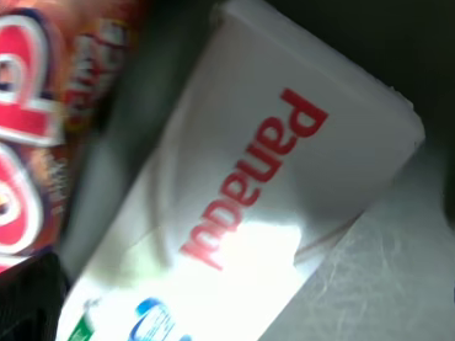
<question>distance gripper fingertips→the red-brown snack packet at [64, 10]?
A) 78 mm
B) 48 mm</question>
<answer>A) 78 mm</answer>
